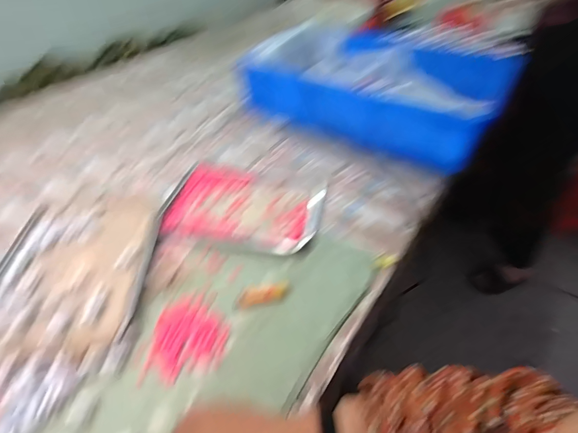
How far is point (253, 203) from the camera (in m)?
0.635
